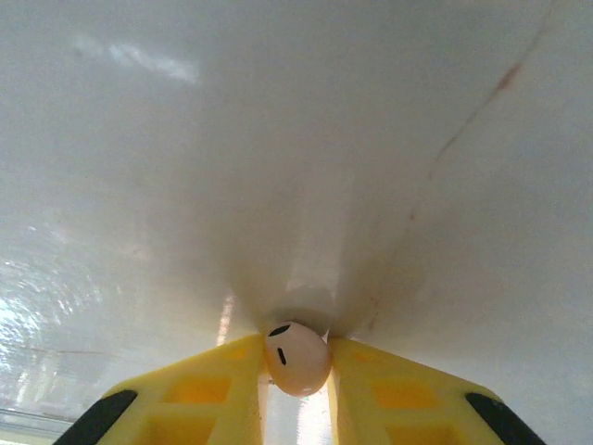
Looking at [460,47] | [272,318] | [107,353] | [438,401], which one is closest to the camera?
[460,47]

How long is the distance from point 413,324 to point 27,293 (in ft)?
0.303

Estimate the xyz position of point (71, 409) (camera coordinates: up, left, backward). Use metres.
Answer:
(-0.085, 0.100, -0.161)

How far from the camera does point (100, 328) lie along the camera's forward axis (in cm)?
9.8

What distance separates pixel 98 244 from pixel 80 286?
0.76 inches

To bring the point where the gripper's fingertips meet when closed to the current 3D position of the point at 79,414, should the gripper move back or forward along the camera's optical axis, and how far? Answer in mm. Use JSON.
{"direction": "forward", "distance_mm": 73}

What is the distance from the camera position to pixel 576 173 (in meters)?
0.049

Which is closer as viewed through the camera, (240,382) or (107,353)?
(240,382)

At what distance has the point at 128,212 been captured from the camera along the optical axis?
0.208 ft

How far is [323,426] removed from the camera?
0.142 meters

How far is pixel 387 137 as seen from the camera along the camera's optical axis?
0.048 m

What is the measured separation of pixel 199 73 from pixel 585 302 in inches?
3.14

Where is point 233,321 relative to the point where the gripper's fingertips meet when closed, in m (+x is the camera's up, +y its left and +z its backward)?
(0.010, 0.016, 0.006)

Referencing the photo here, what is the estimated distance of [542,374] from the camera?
0.302 feet

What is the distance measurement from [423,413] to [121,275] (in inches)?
2.54

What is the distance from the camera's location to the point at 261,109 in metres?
0.047

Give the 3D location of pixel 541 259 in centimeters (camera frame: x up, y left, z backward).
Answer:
(-0.7, -4.3, -6.2)

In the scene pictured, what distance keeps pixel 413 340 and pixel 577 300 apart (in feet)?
0.111

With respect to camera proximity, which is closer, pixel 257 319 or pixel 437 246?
pixel 437 246

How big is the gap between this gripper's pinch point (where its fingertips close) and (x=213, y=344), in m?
0.024

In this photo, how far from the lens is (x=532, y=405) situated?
10.7 centimetres

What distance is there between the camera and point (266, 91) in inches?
1.77

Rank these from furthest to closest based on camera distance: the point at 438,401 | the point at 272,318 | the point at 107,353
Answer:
the point at 107,353, the point at 272,318, the point at 438,401

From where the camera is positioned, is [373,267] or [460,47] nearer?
[460,47]

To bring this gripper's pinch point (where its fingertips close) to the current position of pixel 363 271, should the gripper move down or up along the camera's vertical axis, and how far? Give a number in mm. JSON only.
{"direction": "up", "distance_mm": 25}

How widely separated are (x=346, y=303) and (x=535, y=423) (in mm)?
92

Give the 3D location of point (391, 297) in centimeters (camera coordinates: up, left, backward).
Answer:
(-1.6, -2.0, -7.4)
